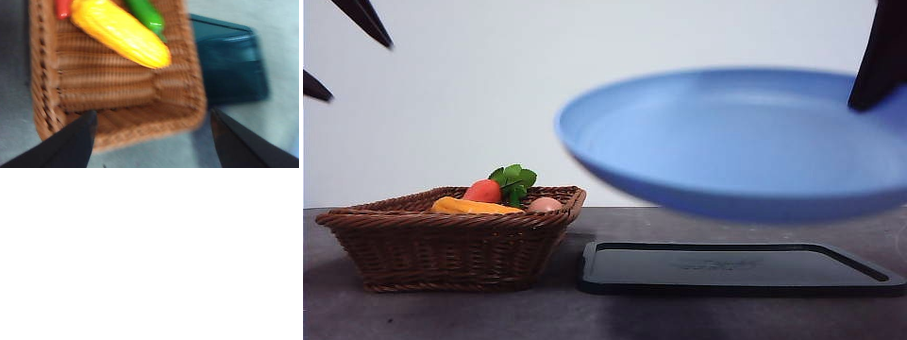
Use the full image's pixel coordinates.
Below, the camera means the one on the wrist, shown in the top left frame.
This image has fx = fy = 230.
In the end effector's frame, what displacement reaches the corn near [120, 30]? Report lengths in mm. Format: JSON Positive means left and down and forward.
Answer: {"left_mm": 39, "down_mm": -8, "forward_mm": 154}
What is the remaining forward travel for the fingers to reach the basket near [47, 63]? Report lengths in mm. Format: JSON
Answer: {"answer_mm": 85}
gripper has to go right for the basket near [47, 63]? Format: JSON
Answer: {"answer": false}
